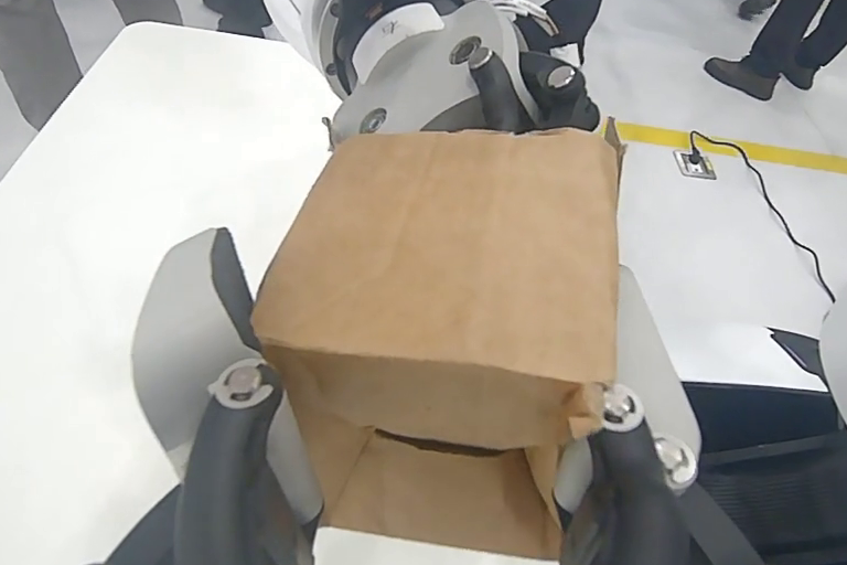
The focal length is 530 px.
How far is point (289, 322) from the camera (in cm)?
10.0
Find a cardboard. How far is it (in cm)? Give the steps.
Location: (435, 320)
Endpoints: (257, 335), (616, 346)
Span in pixels = √((616 - 257)² + (346 - 335)²) = 359 px
Physical span ≈ 6.7 cm
Depth = focal length × physical span / span in pixels = 530 × 6.7 / 359 = 9.9 cm
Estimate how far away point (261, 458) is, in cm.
8.2
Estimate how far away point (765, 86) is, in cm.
204.4
